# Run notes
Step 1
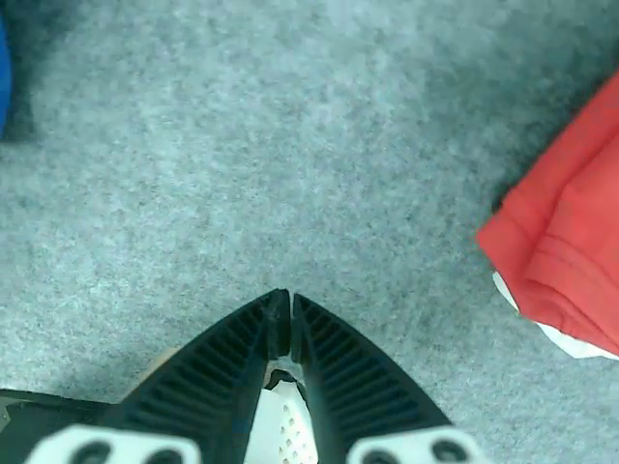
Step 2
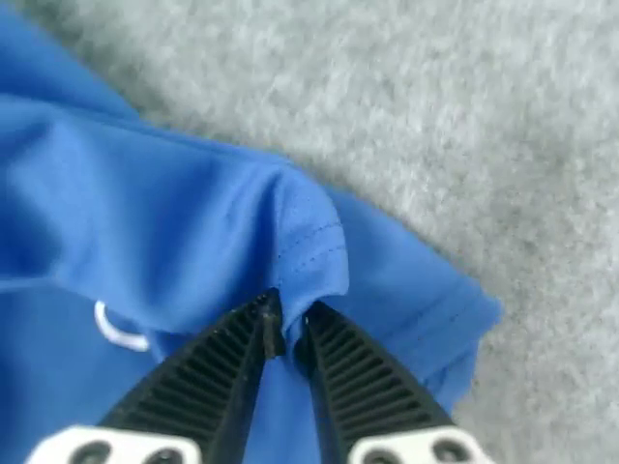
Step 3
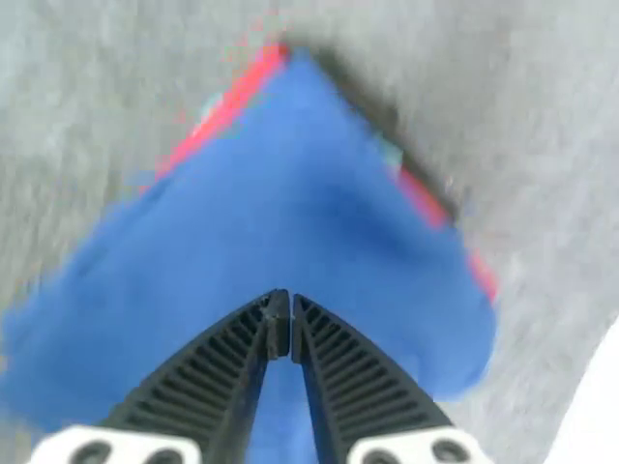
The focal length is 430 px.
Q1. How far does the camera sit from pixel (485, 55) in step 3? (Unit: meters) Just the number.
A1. 0.260

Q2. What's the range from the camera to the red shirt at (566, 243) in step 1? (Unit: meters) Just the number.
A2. 0.163

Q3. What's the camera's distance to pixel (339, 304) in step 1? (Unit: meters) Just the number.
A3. 0.238

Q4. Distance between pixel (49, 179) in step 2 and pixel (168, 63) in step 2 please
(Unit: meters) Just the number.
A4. 0.048

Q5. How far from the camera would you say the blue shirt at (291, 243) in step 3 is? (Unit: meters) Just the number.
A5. 0.242

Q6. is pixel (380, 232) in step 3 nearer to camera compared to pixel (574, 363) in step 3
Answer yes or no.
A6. Yes

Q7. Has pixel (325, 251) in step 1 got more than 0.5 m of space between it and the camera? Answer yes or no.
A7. No

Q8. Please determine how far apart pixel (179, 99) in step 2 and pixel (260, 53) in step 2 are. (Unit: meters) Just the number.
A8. 0.029

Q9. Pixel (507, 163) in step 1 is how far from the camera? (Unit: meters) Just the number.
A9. 0.203

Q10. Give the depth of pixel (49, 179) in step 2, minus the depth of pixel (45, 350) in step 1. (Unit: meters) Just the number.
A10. -0.133

